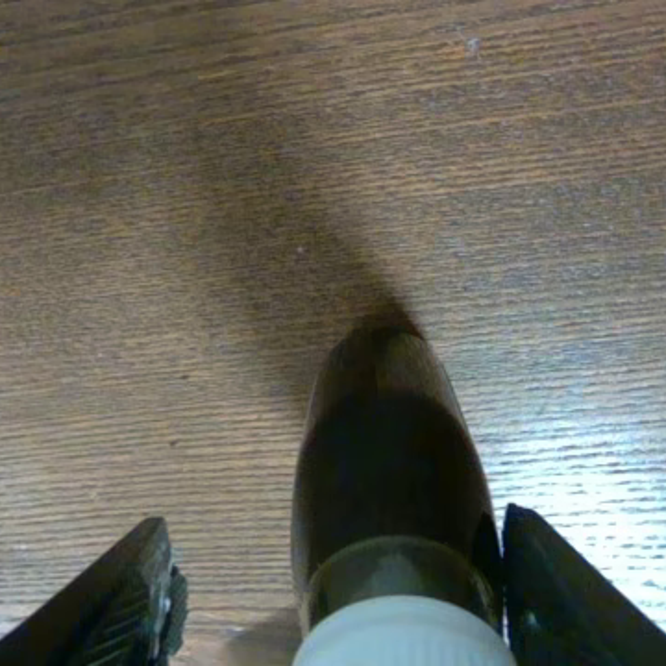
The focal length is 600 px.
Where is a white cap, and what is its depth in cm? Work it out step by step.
Location: (387, 629)
Endpoints: (315, 630), (493, 630)
Size in pixels = 493 - 315 = 178 px
Real size ~ 2.1 cm
Distance from the camera = focal length * real size / size in pixels = 600 * 2.1 / 178 = 7.1 cm
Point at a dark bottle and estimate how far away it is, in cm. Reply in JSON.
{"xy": [393, 509], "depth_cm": 8.3}
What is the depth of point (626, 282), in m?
0.15
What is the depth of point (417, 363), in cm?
13.1
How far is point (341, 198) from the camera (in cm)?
14.9
